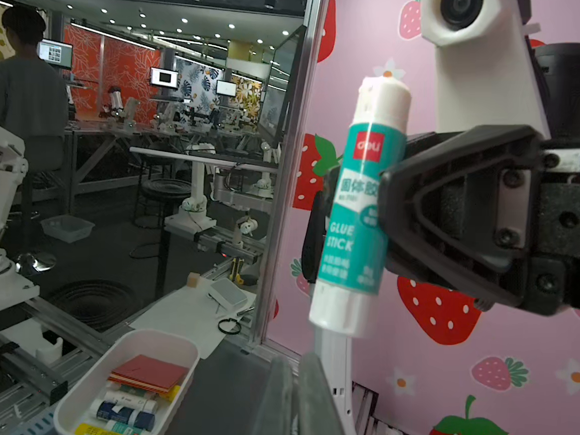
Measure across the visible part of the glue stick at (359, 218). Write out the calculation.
True size ~ 8.2 cm
Edge pixels: (339, 333), (384, 77)
Size in pixels = sqrt((384 - 339)**2 + (333 - 77)**2) = 260 px
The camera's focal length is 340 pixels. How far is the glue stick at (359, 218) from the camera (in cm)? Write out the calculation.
Depth = focal length * true size / size in pixels = 340 * 8.2 / 260 = 10.7 cm
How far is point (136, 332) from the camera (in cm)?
63.9
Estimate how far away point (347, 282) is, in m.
0.109
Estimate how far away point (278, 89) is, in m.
0.689
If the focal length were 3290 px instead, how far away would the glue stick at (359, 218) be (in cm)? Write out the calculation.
Depth = focal length * true size / size in pixels = 3290 * 8.2 / 260 = 103.8 cm
